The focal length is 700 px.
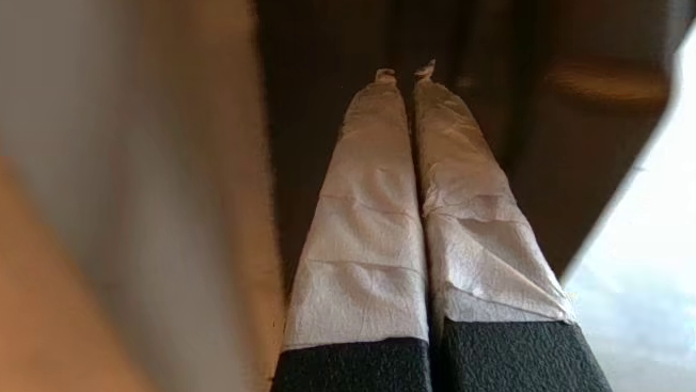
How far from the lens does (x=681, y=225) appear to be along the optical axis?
1.361 m

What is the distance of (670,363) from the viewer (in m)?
1.208

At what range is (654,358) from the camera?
121.2 centimetres

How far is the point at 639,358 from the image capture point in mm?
1211

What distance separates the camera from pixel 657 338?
4.038 ft

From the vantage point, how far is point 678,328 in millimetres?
1243
